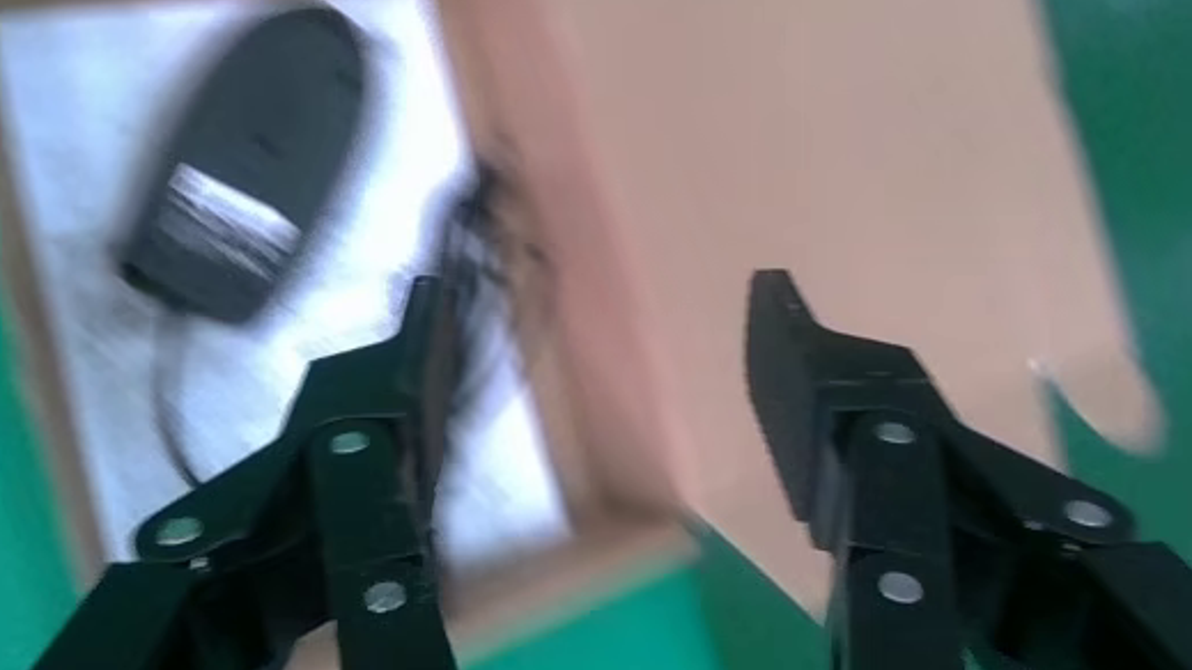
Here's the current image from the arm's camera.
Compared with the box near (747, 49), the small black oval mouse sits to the left in the photo.
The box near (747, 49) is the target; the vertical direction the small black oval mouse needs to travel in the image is up.
